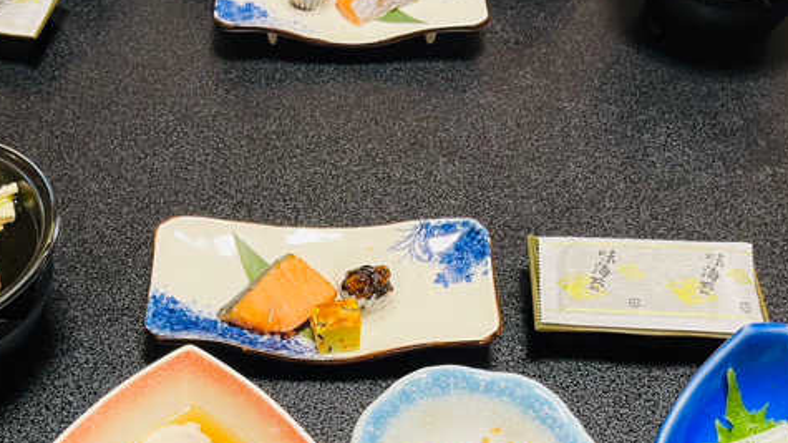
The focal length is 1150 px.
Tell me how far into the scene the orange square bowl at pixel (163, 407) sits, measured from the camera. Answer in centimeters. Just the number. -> 58.8
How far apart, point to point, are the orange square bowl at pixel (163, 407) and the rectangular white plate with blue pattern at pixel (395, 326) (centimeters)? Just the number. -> 14.0
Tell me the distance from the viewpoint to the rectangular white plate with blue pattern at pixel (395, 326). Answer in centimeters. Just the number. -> 63.8
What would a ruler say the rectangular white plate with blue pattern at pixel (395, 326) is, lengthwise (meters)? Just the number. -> 0.195
